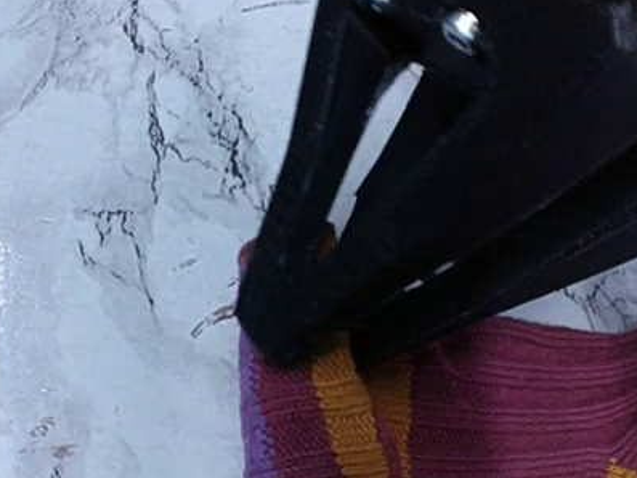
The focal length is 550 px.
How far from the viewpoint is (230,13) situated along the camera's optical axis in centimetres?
18.0

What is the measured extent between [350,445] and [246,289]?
3.4 cm

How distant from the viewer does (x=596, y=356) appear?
137mm

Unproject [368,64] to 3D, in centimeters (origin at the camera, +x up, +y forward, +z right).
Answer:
(3.0, 9.2, 0.9)

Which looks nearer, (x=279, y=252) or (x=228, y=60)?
(x=279, y=252)

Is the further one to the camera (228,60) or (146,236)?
(228,60)

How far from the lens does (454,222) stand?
0.072 meters

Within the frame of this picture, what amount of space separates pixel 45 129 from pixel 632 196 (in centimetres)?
13.8

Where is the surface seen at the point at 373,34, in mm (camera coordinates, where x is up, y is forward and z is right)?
(35, 90, 9)

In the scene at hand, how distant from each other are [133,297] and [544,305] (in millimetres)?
110

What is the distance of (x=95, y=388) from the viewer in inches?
4.09

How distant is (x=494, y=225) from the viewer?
0.072 metres

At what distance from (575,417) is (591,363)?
0.018 meters

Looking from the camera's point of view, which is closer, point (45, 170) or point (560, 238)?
point (560, 238)

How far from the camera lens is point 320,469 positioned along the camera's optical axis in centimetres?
8.9

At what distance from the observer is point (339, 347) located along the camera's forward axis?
103 millimetres

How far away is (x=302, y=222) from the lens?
0.314ft

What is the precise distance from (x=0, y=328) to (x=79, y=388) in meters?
0.023

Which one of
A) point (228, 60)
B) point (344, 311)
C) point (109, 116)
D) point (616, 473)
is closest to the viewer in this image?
point (344, 311)

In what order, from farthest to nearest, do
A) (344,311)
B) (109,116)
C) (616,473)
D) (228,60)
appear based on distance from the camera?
(228,60), (109,116), (616,473), (344,311)

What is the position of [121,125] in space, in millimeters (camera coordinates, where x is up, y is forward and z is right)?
(31, 141, -53)

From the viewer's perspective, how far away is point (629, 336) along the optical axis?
145mm
